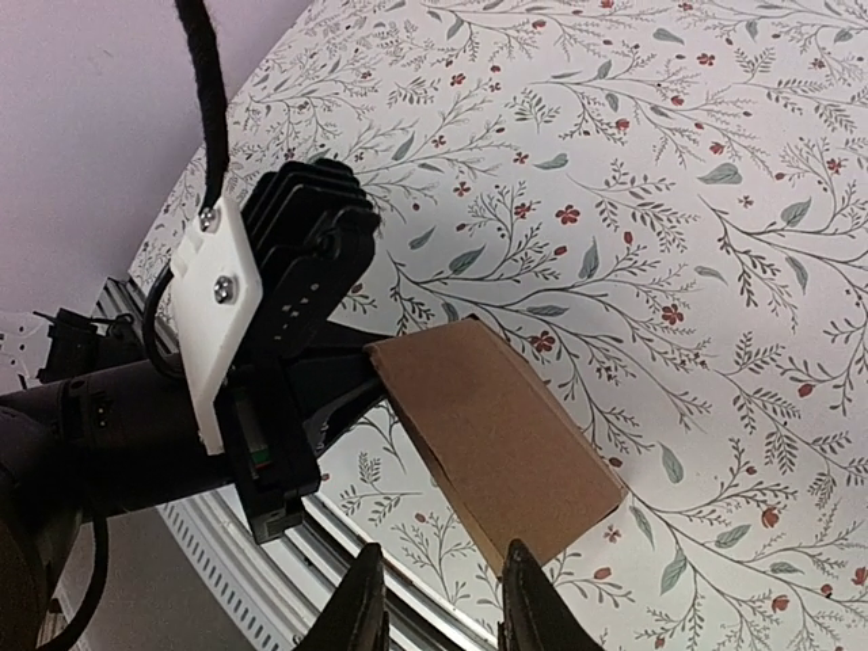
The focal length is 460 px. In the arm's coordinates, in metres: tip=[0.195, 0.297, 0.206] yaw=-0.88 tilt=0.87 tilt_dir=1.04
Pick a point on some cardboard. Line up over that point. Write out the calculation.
Cardboard: at (448, 406)
Going straight down, the gripper lands at: (521, 528)
Gap right in the picture ≈ -0.027 m
Gap up in the picture ≈ 0.051 m
Picture right, in the arm's axes = (cos(yaw), sin(yaw)) = (cos(-0.88), sin(-0.88)) = (0.637, -0.771)
Picture up, in the arm's axes = (-sin(yaw), cos(yaw)) = (0.771, 0.637)
Move = gap right · picture right + gap up · picture up = -0.027 · (0.637, -0.771) + 0.051 · (0.771, 0.637) = (0.022, 0.053) m
Target = tip + move = (0.195, 0.297) + (0.022, 0.053) = (0.217, 0.350) m
Distance to move = √(0.022² + 0.053²) = 0.057 m
Already lined up (within 0.02 m)? 0.057 ≥ 0.02, so no
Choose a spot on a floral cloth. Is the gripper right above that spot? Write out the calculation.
Floral cloth: at (625, 182)
Going straight down, the gripper lands at: (521, 528)
Gap right in the picture ≈ 0.075 m
Gap up in the picture ≈ 0.219 m
Picture right, in the arm's axes = (cos(yaw), sin(yaw)) = (cos(-0.88), sin(-0.88)) = (0.637, -0.771)
Picture up, in the arm's axes = (-sin(yaw), cos(yaw)) = (0.771, 0.637)
Move = gap right · picture right + gap up · picture up = 0.075 · (0.637, -0.771) + 0.219 · (0.771, 0.637) = (0.217, 0.082) m
Target = tip + move = (0.195, 0.297) + (0.217, 0.082) = (0.412, 0.379) m
Distance to move = √(0.217² + 0.082²) = 0.232 m
Lined up (within 0.02 m)? 0.232 ≥ 0.02, so no
